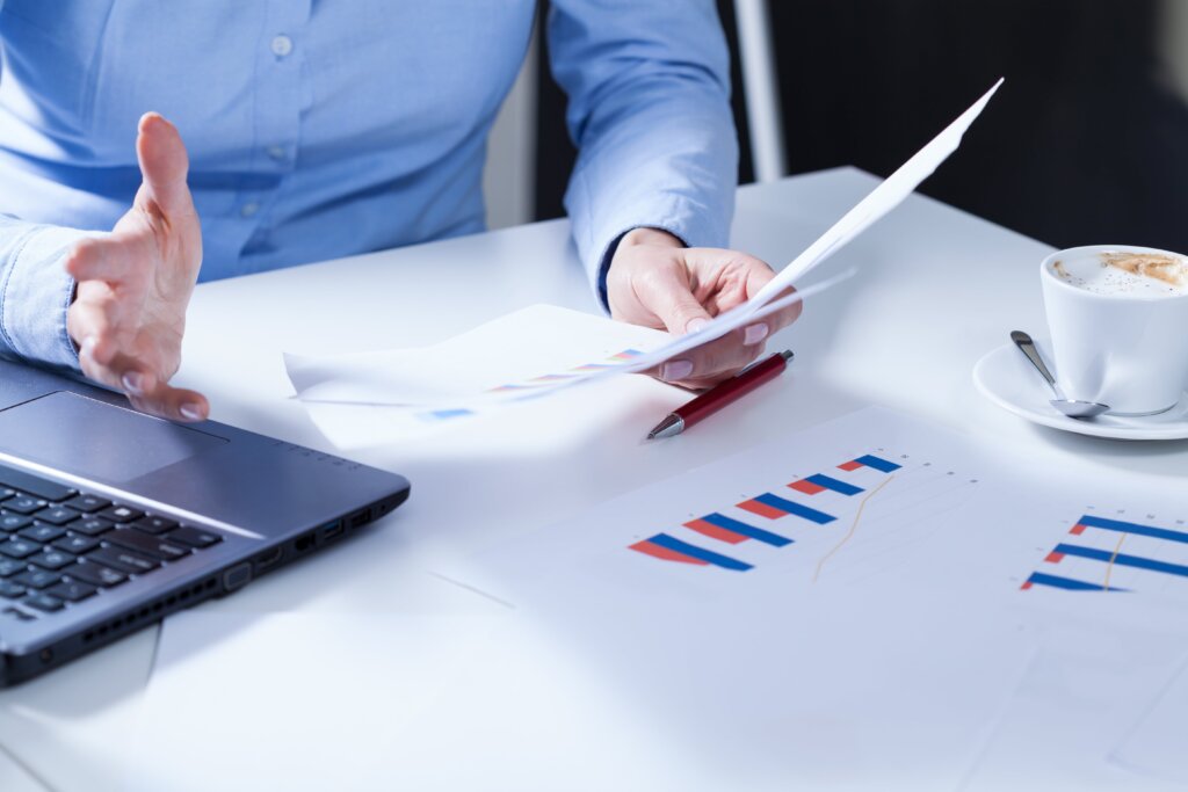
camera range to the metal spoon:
4 feet
